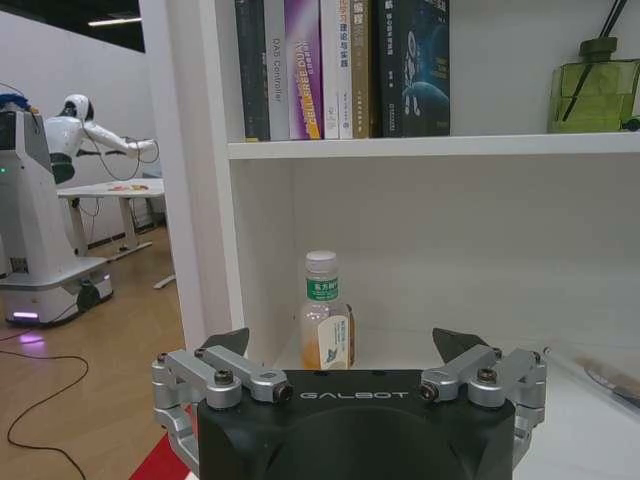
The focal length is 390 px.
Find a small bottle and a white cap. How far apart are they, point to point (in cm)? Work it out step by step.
Small bottle: pixel (327, 329), depth ≈ 49.9 cm
White cap: pixel (323, 260), depth ≈ 49.2 cm
Offset in the image plane ≈ 8.8 cm
Depth offset = 49.9 − 49.2 = 0.7 cm
Total distance = √(offset in the image plane² + depth offset²) = √(8.8² + 0.7²) = 8.8 cm
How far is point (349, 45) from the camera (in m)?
0.43
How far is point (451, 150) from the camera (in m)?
0.39
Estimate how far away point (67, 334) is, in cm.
235.7
